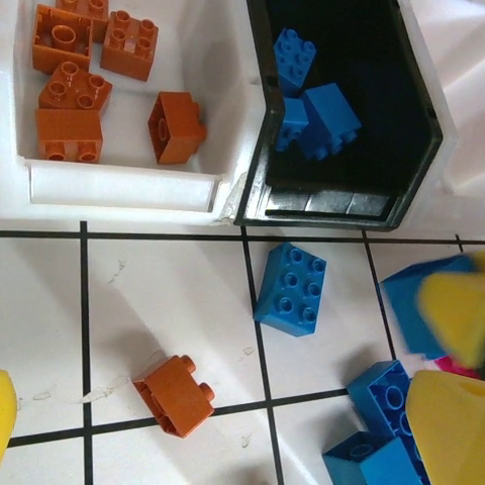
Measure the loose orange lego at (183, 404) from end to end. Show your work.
True span ~ 3.2 cm
Edges: (158, 366), (198, 426)
Apparent span = sqrt((198 - 158)**2 + (426 - 366)**2) = 72 px
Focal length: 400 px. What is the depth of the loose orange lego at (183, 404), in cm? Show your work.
Distance = focal length * true span / apparent span = 400 * 3.2 / 72 = 17.8 cm
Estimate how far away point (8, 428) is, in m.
0.09
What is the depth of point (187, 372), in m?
0.19
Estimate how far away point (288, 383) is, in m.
0.23
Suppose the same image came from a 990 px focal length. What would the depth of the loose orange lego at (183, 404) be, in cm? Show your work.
Distance = focal length * true span / apparent span = 990 * 3.2 / 72 = 44.0 cm
